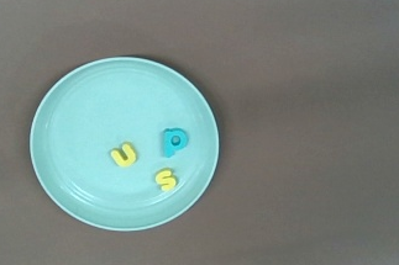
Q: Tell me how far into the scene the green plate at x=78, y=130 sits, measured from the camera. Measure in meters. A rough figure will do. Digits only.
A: 0.52
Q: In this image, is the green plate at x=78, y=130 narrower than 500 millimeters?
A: Yep.
